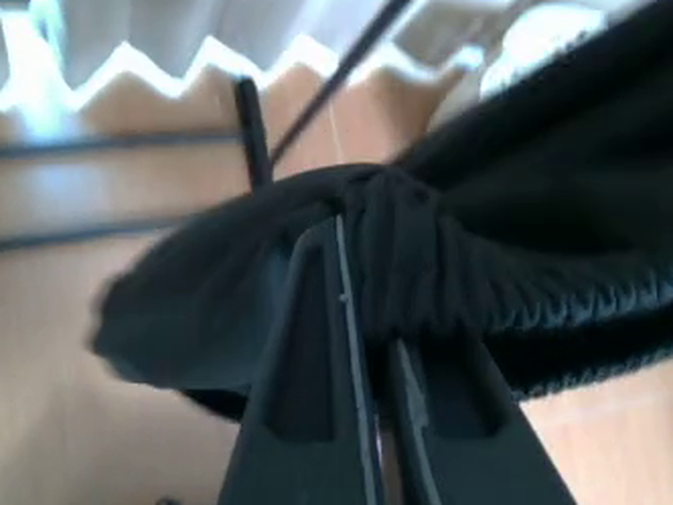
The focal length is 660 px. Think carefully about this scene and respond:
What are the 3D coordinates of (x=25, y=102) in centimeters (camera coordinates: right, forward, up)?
(-57.9, 122.5, 27.9)

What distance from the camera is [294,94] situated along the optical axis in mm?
1422

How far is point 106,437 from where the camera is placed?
1144 millimetres

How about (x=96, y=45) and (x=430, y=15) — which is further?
(x=430, y=15)

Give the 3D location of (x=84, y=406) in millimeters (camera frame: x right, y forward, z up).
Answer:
(-441, 1142, -268)

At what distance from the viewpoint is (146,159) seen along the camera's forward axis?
128.1cm

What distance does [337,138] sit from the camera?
1.431m

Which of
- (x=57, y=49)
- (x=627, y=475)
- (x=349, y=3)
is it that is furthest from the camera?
(x=627, y=475)

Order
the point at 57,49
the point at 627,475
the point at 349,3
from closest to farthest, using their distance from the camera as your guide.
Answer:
the point at 57,49 → the point at 349,3 → the point at 627,475

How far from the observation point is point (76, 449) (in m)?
1.124

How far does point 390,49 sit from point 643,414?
101.1 cm

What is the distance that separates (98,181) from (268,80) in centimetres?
39.0

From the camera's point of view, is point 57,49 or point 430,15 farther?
point 430,15

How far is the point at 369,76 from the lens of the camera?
1496 mm

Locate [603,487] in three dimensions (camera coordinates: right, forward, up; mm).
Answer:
(584, 1476, -517)

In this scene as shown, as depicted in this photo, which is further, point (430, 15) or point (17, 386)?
point (430, 15)

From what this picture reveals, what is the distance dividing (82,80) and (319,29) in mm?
461

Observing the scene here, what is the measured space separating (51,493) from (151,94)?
2.497 ft

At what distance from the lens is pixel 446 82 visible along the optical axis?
153.7 cm

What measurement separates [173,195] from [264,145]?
0.207 metres

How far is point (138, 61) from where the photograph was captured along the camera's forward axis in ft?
4.294

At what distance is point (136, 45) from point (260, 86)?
274 mm

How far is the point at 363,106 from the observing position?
1473mm
